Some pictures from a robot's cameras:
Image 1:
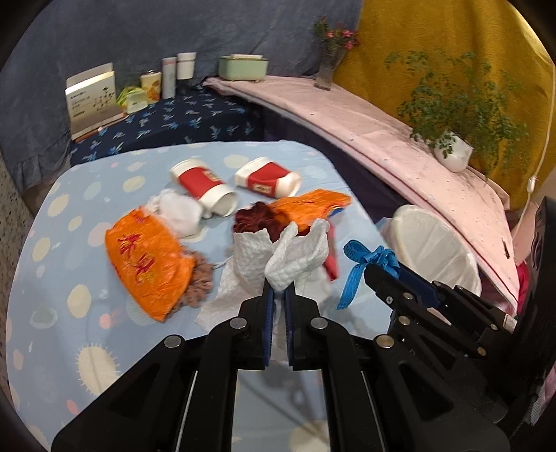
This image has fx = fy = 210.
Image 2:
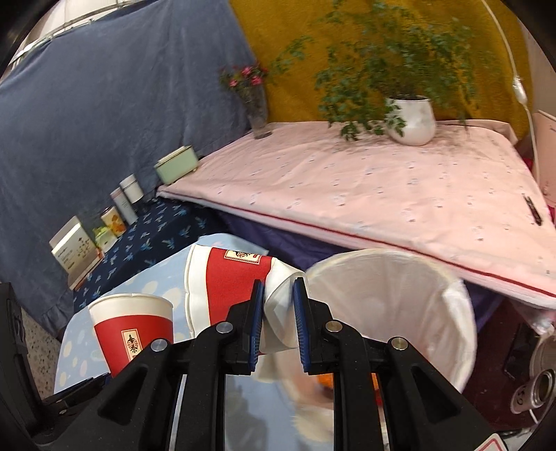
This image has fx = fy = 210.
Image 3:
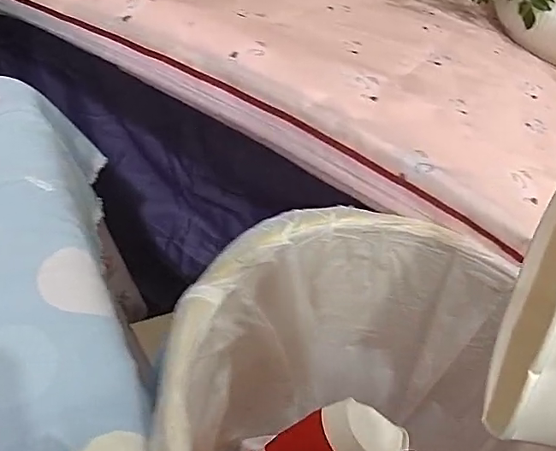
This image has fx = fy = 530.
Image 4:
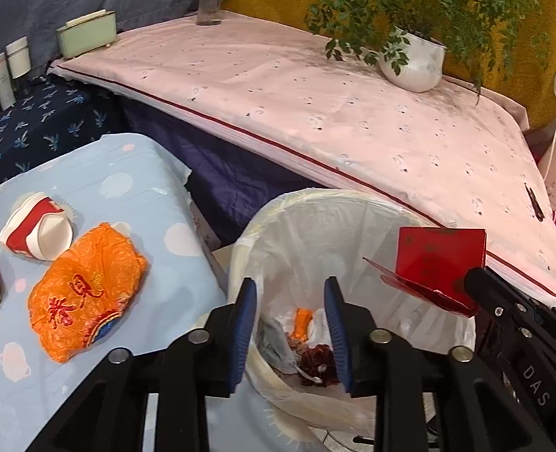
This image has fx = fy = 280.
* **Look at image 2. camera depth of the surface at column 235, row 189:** 21 inches
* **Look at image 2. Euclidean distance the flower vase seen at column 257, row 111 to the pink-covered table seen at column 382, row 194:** 35 inches
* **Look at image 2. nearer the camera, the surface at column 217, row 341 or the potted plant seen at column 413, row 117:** the surface at column 217, row 341
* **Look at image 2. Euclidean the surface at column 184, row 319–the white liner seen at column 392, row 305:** 14 inches
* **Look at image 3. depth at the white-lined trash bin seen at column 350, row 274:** 12 inches
